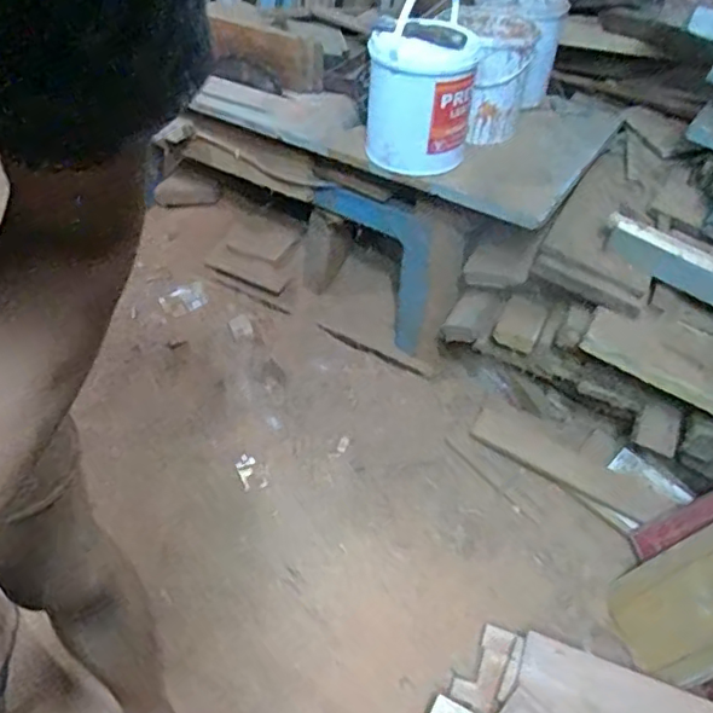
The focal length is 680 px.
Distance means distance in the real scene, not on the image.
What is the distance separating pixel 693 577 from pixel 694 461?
0.658 feet

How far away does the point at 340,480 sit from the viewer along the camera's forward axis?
1391 mm

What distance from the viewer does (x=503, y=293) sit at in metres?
1.309

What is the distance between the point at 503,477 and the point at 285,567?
0.462 m

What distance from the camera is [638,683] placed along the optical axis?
42.37 inches

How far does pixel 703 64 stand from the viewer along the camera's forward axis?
1306 millimetres

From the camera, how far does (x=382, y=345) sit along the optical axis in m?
1.550

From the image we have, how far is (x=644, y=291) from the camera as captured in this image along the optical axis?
121.0cm

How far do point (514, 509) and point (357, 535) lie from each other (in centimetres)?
31.1

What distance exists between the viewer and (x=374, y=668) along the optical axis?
1.148 meters

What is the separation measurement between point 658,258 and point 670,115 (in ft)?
1.761

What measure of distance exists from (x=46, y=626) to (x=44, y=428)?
886 mm

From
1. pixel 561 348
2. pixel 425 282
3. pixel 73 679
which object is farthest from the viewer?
pixel 425 282

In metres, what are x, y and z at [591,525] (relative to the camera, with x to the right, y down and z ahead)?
(0.443, 0.316, 1.321)

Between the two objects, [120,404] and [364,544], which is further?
[120,404]

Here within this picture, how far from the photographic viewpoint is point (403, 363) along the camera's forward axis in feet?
5.035

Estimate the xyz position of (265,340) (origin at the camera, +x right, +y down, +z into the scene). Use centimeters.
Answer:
(-21.0, -3.8, 157.1)

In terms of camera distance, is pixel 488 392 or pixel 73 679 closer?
pixel 73 679

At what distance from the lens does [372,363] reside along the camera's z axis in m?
1.537

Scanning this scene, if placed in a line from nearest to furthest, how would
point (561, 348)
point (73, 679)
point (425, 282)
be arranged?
point (73, 679) < point (561, 348) < point (425, 282)

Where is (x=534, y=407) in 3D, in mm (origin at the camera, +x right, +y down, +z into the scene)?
(375, 107, 1461)

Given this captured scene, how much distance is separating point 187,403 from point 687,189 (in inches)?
43.33
